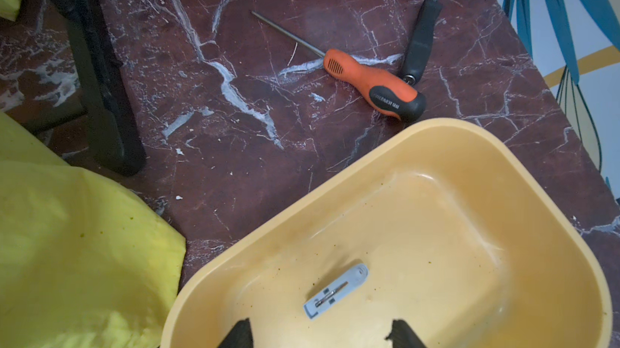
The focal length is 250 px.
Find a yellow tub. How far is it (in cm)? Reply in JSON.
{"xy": [572, 264], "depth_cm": 15.8}
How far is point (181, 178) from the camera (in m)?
0.23
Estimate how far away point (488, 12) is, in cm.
27.3
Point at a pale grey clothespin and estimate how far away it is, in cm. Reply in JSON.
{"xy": [335, 291], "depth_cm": 18.8}
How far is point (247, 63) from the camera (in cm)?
25.2
